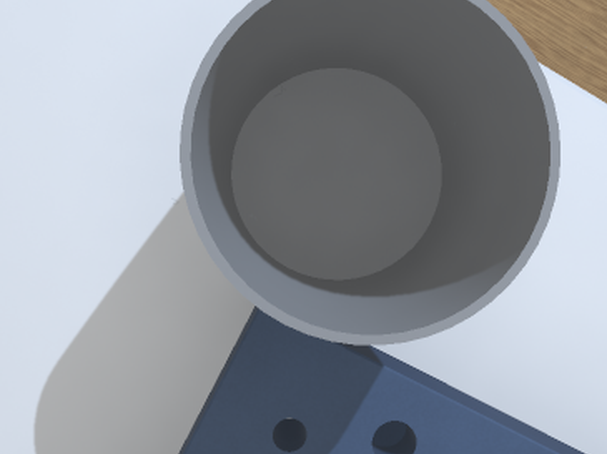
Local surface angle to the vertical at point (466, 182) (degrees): 3
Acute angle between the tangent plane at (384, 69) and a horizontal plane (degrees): 87
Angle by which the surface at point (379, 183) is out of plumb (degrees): 90
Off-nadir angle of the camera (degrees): 3
